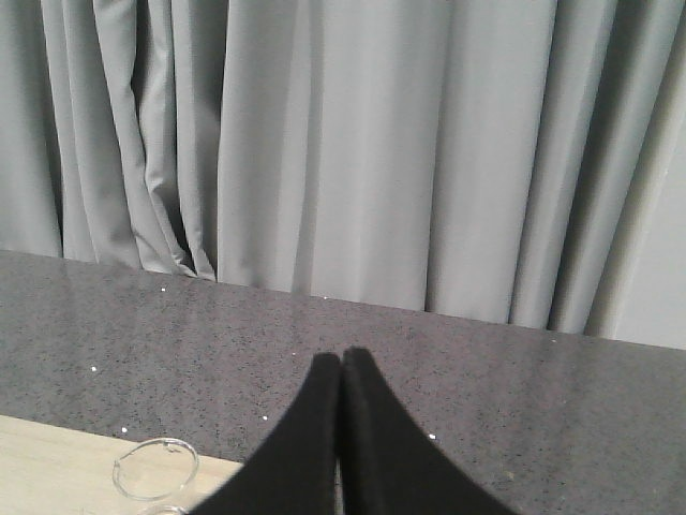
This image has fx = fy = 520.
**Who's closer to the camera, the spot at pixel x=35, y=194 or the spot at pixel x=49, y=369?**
spot at pixel x=49, y=369

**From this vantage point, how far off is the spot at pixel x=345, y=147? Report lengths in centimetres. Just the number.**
67.9

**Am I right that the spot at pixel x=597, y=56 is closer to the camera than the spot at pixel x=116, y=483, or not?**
No.

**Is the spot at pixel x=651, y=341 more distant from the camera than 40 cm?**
Yes.

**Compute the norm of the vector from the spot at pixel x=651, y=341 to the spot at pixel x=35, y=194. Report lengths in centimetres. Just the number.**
84.8

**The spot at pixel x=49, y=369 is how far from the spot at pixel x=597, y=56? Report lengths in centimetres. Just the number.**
66.1

